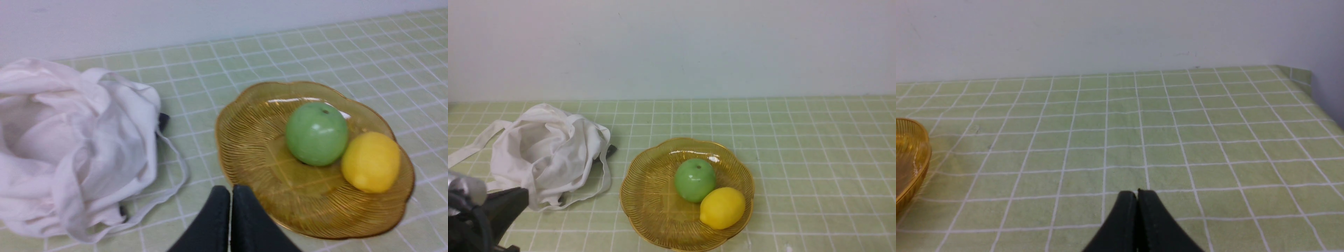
Depth-wise, of pixel (1001, 55) and the plate at (910, 157), the nearer is the plate at (910, 157).
Depth-wise, of pixel (1026, 118) and pixel (1199, 204), the nearer is pixel (1199, 204).
Depth-wise, of pixel (1069, 135) and pixel (1095, 202), the nearer is pixel (1095, 202).
Depth-wise, of pixel (1330, 28) and pixel (955, 126), the nearer is pixel (955, 126).
